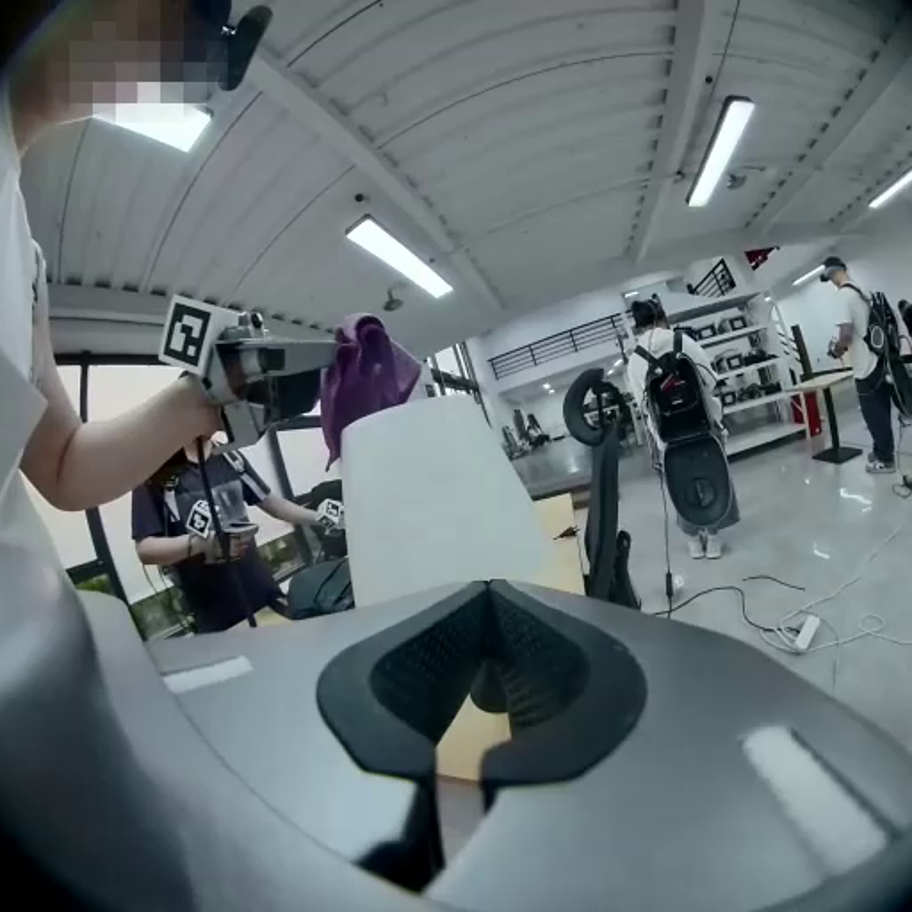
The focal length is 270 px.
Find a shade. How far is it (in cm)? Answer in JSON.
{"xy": [439, 508], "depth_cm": 19.1}
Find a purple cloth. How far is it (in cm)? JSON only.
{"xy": [371, 374], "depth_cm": 23.9}
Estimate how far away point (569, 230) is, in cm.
227.2
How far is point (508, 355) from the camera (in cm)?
533.5
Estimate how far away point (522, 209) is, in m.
1.863
